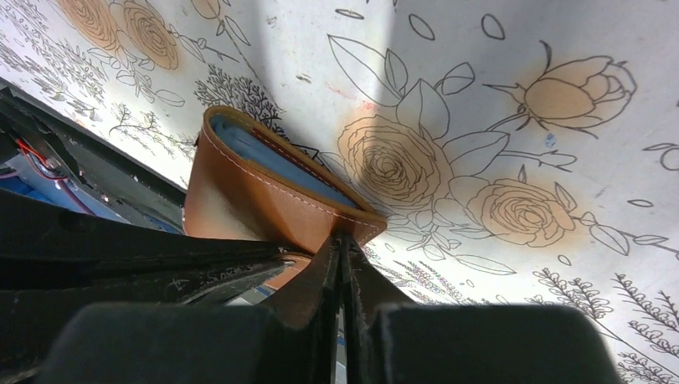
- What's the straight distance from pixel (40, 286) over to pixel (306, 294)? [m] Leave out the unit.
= 0.07
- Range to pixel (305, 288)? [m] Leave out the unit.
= 0.09
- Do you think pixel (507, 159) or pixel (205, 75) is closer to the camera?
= pixel (507, 159)
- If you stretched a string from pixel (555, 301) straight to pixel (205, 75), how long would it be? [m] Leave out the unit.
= 0.15
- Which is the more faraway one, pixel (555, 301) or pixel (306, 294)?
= pixel (555, 301)
